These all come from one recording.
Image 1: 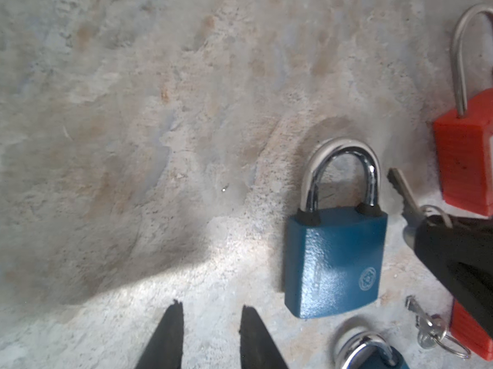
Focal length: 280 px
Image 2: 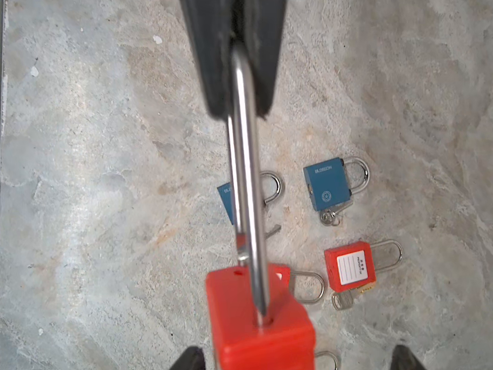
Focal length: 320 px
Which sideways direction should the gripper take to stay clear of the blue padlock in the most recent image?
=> left
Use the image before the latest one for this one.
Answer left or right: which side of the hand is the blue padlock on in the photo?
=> right
